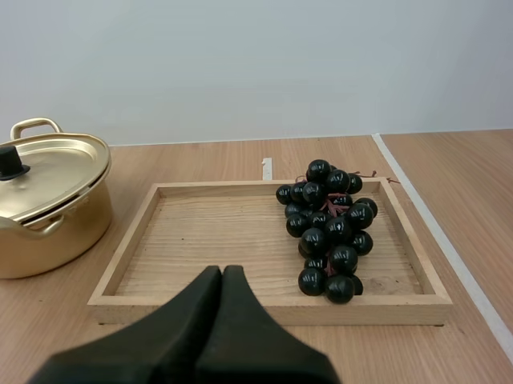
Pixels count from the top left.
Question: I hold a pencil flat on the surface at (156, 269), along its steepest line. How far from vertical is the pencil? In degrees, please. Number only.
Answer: 90

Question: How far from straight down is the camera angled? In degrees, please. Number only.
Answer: 54

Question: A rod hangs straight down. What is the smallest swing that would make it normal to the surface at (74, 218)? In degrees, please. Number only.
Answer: 73

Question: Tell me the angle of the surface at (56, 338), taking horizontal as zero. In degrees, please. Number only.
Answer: 0

